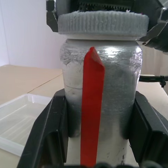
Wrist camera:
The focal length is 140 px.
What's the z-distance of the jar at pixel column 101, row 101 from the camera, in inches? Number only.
2.5
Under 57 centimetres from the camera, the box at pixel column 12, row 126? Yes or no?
Yes.
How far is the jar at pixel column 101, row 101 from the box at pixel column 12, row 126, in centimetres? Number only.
24.5
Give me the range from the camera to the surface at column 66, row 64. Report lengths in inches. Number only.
2.7
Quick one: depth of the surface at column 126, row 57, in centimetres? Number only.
6.2
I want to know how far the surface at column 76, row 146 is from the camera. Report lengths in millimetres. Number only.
82
